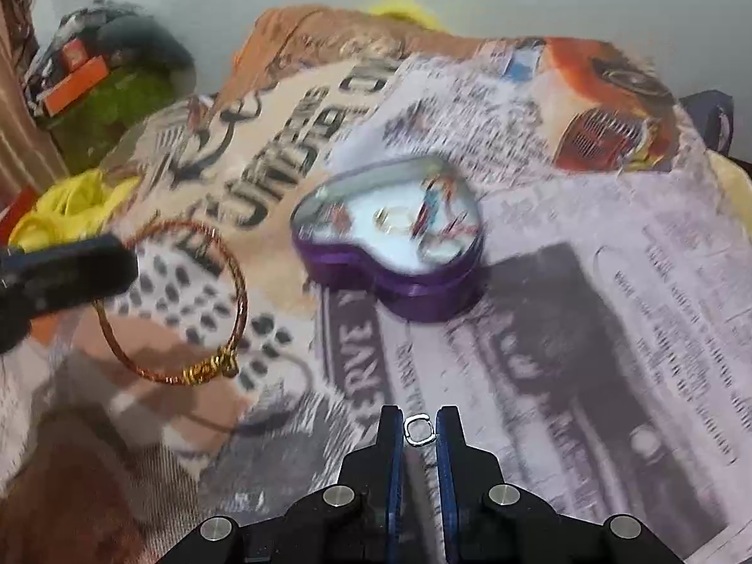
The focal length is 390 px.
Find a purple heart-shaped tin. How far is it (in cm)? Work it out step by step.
Pixel: (394, 231)
Opposite edges: (303, 262), (481, 228)
Apparent span = √((481 − 303)² + (262 − 228)²) = 181 px
True span ≈ 9.0 cm
Depth = focal length × true span / apparent span = 390 × 9.0 / 181 = 19.4 cm
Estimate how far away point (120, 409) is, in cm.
12.9
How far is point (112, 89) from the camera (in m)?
0.963
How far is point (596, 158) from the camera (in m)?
0.265
